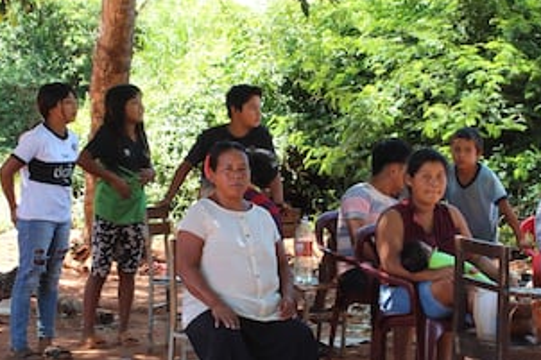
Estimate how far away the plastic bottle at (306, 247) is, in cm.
748.8
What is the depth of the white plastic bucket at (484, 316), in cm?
657.0
